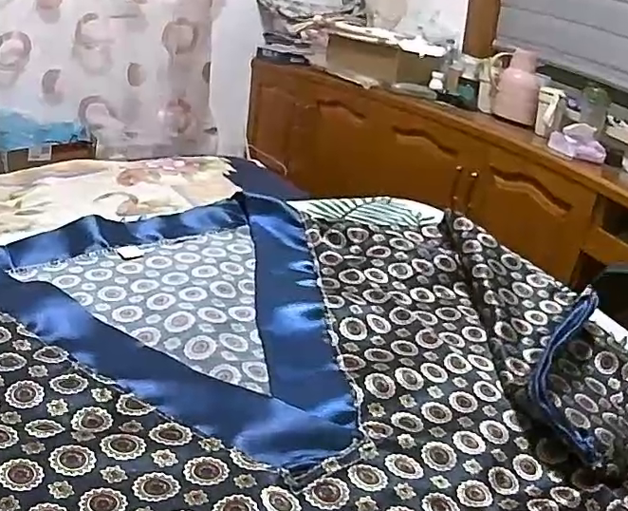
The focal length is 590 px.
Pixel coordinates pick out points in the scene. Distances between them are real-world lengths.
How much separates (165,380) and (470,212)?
4.916ft

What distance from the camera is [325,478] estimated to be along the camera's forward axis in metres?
0.21

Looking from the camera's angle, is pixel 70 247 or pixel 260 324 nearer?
pixel 260 324

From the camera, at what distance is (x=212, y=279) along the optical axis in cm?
34.3

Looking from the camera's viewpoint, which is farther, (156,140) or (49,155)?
(156,140)

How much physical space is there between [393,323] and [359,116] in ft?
5.57

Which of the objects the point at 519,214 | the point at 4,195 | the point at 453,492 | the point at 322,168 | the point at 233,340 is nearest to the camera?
the point at 453,492

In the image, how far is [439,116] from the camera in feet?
5.54

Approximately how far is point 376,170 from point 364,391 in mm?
1707

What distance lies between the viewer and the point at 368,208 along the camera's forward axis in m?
0.52

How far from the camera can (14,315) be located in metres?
0.26

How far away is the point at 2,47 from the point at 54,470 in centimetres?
203.3

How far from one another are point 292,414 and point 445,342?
0.401 feet

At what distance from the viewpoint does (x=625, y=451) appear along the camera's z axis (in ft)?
0.87

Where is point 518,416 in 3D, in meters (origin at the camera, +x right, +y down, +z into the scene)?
(0.106, 0.074, 0.277)

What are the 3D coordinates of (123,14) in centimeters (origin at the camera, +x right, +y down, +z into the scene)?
(-63.6, -93.0, 198.4)

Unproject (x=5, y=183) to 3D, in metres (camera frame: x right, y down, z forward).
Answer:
(-0.717, -0.205, 1.268)

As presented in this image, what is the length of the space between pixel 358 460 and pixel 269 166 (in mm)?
2256

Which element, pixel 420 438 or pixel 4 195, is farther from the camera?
pixel 4 195

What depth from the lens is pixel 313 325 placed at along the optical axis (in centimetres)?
31.6

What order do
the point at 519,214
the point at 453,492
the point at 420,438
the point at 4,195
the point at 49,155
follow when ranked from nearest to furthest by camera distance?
the point at 453,492 → the point at 420,438 → the point at 4,195 → the point at 519,214 → the point at 49,155

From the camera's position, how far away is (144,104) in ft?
7.07

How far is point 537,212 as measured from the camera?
1.47m
